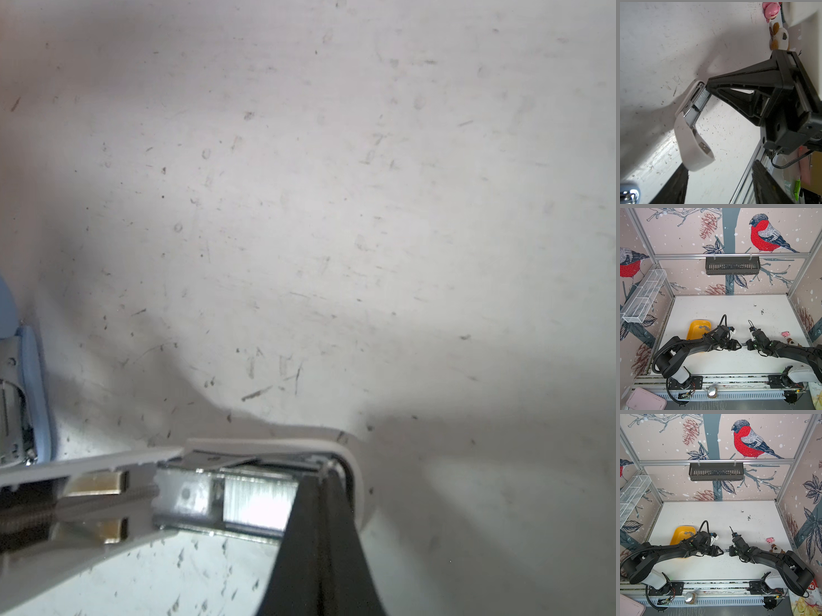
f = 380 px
how far sideways is the blue stapler seen at (1, 310) from the tool tip
Use centimeters. No need to be exact. Reply in plain English.
Measured sideways from the fingers, the position of the blue stapler seen at (1, 310) is 12 centimetres to the left.
Looking down the gripper's axis, how far ahead of the tips is the blue stapler seen at (1, 310) in centimeters? No need to be exact. Reply in plain English.
The approach depth from the fingertips to the blue stapler seen at (1, 310) is about 7 centimetres.
My camera shows the blue stapler seen at (1, 310); should I move up or down in this frame to point straight at it? Reply in plain English.
In the wrist camera image, pointing straight at the blue stapler seen at (1, 310) requires the gripper to move up.
